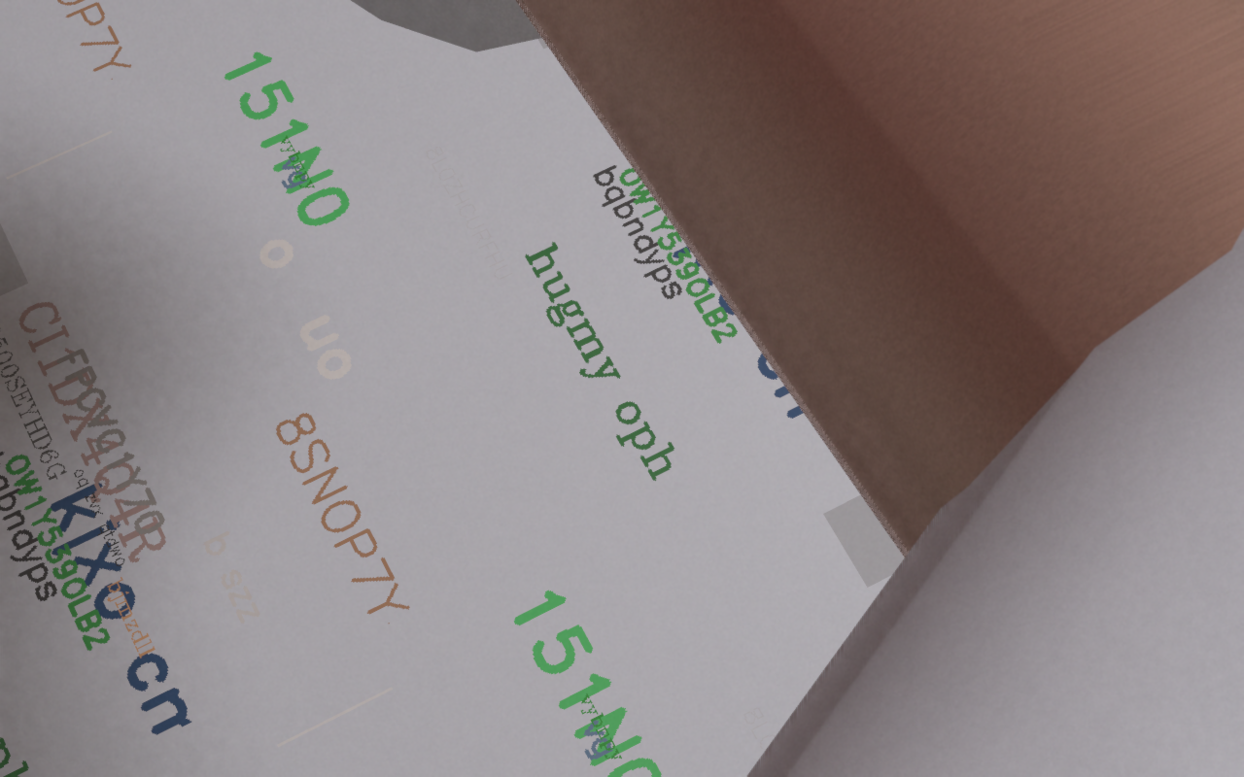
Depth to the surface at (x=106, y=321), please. ~57.3cm
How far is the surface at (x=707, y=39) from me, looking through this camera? ~24.2cm
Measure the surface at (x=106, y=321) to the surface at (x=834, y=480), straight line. ~18.6cm
